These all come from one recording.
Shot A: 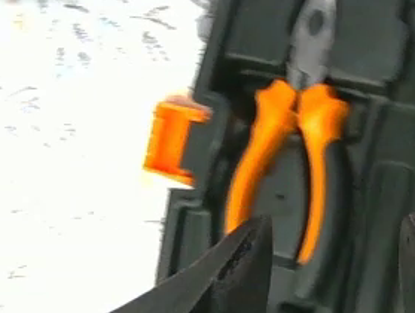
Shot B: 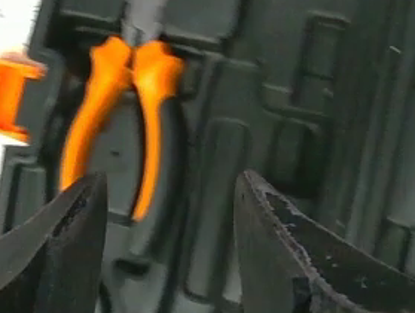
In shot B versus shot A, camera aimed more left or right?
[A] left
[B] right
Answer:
[B] right
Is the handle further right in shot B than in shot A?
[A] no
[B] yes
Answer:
[A] no
